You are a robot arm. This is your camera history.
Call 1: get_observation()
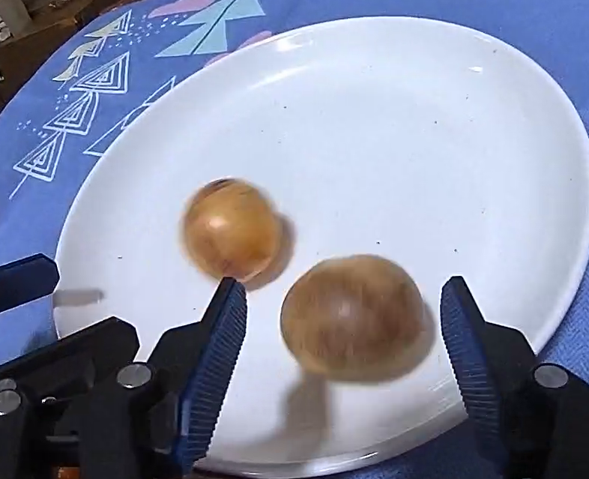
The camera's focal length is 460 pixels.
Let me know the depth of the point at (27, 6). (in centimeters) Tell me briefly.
Looks like 116.0 cm.
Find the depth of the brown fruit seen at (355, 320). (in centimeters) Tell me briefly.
Looks like 14.4 cm.
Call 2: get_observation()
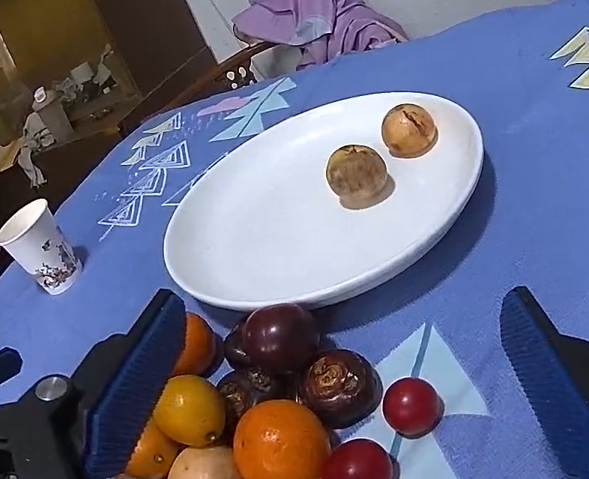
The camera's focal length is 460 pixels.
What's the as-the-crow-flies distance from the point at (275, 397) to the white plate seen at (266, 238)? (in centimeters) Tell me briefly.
It's about 15.4 cm.
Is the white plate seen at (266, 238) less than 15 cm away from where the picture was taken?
no
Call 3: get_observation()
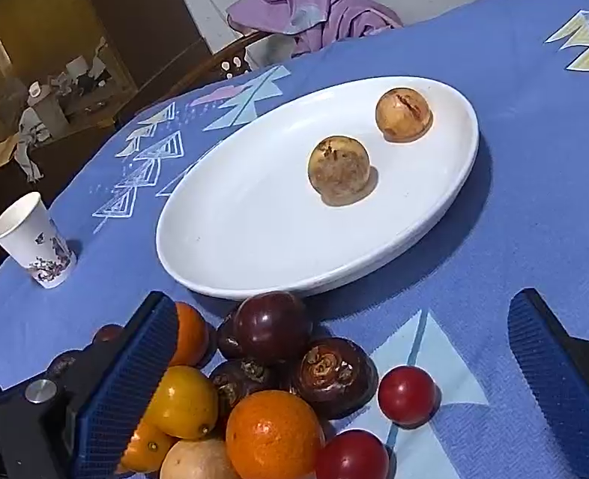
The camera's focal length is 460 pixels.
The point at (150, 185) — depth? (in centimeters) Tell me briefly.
52.8 cm, roughly.
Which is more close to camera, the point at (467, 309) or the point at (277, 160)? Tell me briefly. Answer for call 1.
The point at (467, 309) sits closer.
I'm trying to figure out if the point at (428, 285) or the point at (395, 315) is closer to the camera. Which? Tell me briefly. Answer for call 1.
Should be the point at (395, 315).
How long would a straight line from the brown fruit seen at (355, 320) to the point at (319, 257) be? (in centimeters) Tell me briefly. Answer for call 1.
6.2 cm
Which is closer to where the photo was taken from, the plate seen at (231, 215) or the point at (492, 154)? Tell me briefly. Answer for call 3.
It looks like the point at (492, 154) is nearer.
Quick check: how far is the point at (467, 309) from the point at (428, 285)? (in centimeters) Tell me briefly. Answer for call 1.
Best guess: 7.7 cm.
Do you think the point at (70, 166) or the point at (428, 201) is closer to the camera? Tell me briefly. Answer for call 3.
That would be the point at (428, 201).
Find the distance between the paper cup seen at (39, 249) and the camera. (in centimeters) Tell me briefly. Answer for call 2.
Roughly 42.1 cm.
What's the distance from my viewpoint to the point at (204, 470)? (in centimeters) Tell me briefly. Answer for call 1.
It's about 13.2 cm away.
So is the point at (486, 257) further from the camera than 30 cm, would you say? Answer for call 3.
no
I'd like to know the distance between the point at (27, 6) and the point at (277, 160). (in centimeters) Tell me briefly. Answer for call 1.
roughly 142.0 cm
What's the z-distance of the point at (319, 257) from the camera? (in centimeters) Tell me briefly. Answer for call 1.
Looks like 20.4 cm.
